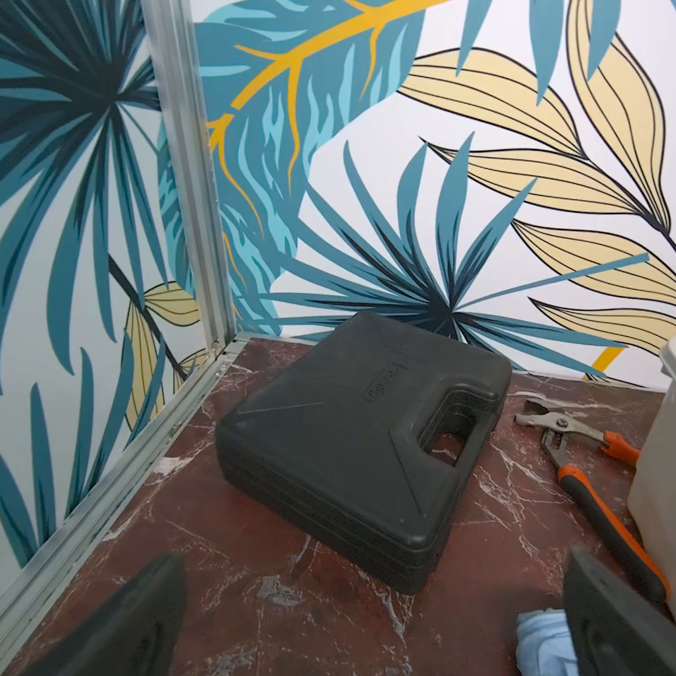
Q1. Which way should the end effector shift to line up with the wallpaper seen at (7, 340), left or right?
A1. Left.

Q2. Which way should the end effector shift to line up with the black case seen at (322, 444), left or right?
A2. Left.

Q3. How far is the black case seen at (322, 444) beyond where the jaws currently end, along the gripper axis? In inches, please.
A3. 6.6 in.

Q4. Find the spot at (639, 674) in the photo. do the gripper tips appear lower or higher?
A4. Higher.

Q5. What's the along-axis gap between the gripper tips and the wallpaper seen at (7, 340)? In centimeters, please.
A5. 19.6 cm.

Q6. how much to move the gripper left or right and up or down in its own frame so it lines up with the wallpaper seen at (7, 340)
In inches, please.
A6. Left by 10.5 in, down by 1.5 in.

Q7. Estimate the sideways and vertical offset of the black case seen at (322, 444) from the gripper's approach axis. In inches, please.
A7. Left by 1.4 in, down by 4.1 in.

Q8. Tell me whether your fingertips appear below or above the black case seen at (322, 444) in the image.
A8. Below.

